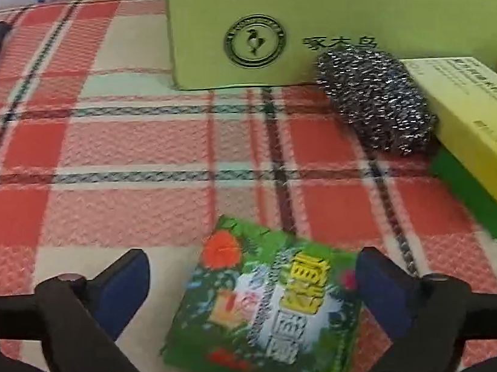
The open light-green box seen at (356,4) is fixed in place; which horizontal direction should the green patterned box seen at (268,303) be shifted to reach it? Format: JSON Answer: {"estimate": "right"}
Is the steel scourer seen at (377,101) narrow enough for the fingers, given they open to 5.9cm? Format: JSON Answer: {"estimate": true}
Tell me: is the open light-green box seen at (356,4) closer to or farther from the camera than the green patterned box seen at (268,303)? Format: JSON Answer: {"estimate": "farther"}
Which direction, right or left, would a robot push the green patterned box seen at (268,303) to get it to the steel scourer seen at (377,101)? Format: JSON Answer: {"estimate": "right"}
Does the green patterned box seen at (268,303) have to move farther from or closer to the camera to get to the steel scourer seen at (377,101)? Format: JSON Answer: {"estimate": "farther"}
